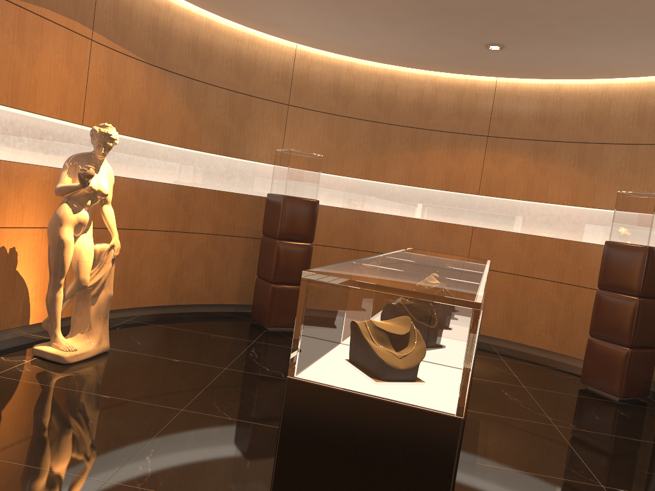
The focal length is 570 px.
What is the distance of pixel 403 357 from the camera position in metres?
1.85

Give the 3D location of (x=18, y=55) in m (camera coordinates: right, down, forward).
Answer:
(-2.33, -1.43, 4.27)

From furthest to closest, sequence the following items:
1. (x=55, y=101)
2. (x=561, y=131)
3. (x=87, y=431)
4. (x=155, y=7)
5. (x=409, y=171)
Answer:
(x=409, y=171) > (x=561, y=131) > (x=155, y=7) > (x=55, y=101) > (x=87, y=431)

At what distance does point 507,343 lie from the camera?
713 cm

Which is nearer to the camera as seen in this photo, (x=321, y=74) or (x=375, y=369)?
(x=375, y=369)

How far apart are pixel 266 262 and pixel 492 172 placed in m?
3.08

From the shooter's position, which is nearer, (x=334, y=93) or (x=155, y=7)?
(x=155, y=7)

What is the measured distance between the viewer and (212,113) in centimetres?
637

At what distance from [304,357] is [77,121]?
396cm

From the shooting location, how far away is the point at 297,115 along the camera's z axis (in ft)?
22.9

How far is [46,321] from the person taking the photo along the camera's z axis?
4.46m

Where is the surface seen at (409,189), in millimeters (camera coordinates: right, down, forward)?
(1067, -726, 7361)

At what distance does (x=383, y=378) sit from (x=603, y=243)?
17.9 feet

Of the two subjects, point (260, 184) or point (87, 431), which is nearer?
point (87, 431)

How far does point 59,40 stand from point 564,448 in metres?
4.99

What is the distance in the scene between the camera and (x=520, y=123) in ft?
23.0

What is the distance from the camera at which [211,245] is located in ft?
21.7

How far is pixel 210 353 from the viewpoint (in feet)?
16.6

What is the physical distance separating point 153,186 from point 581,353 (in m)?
5.14

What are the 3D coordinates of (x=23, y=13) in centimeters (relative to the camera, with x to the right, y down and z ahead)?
(-228, -175, 426)

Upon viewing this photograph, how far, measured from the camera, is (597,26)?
4903mm

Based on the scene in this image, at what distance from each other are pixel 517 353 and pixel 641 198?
7.87 ft

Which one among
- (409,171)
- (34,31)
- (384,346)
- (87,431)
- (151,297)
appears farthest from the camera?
(409,171)
